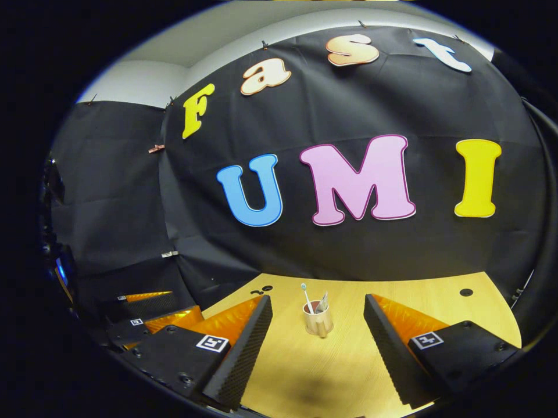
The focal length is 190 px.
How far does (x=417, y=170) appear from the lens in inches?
18.22

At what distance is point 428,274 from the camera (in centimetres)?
52.6

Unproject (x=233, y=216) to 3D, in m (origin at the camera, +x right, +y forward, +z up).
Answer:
(-0.215, 0.870, -0.038)

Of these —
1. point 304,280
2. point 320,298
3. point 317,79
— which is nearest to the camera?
point 317,79

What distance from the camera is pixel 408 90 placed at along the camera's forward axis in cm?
38.6

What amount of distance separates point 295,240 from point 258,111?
0.636 m

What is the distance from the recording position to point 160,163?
90.3cm

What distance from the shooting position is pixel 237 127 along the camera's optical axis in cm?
73.1

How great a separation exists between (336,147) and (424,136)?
1.007 feet

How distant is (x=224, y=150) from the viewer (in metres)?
0.776

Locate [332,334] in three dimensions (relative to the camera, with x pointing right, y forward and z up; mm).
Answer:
(142, 435, -436)

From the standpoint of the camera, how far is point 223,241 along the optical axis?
0.957 meters

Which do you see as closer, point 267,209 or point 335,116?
point 335,116

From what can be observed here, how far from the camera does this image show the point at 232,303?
0.741 meters

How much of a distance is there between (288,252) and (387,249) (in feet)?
1.425

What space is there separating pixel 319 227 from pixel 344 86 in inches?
23.96

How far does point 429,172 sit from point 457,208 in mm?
180

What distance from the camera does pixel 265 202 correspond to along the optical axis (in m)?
0.763

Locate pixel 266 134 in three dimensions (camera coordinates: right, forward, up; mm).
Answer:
(-59, 681, 326)

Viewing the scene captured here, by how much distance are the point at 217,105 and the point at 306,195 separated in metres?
0.642

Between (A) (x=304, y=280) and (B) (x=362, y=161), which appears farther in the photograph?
(A) (x=304, y=280)

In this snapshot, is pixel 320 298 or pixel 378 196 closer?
pixel 378 196

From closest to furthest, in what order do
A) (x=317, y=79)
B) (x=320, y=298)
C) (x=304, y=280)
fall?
(x=317, y=79) → (x=320, y=298) → (x=304, y=280)
